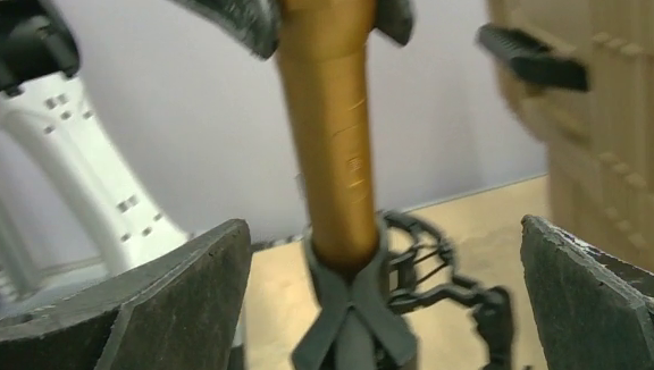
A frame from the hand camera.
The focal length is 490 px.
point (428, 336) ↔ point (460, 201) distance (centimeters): 29.5
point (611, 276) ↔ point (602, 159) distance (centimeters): 28.4
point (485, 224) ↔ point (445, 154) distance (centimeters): 16.2
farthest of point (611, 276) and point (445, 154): point (445, 154)
